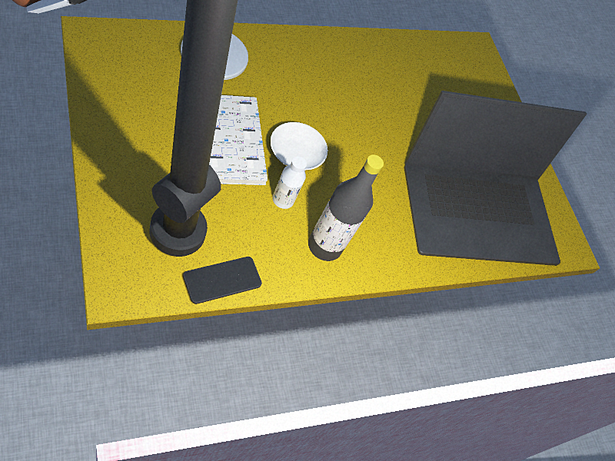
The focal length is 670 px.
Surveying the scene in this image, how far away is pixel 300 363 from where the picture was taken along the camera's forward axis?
6.561ft

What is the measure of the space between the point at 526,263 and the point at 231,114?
0.743m

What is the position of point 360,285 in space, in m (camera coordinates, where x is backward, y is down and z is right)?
(-1.386, 0.113, 0.108)

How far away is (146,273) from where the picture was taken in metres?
1.273

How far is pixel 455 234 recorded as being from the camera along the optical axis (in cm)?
150.4

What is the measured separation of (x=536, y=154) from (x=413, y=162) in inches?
11.69

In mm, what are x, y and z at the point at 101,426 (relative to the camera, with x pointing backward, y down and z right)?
(-1764, 512, -540)

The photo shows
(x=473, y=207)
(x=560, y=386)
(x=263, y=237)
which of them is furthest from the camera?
(x=473, y=207)

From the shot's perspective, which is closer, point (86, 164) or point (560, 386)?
point (560, 386)

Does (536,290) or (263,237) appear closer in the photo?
(263,237)

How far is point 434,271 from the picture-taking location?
1453mm

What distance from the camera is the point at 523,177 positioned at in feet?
5.404

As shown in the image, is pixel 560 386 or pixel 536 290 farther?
pixel 536 290

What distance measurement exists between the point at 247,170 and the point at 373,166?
36.8 cm

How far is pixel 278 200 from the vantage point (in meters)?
1.414

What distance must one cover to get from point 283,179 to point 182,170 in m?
0.295

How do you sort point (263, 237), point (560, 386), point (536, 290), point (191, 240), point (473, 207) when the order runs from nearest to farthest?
point (560, 386) → point (191, 240) → point (263, 237) → point (473, 207) → point (536, 290)

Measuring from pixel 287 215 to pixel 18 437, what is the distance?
924 mm

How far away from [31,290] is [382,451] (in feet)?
3.944

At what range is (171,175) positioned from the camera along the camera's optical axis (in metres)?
1.152

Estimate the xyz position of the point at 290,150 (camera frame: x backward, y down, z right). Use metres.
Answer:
(-1.510, -0.180, -0.037)

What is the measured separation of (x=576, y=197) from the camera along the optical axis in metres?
2.663

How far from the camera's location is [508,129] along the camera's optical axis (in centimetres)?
151.3
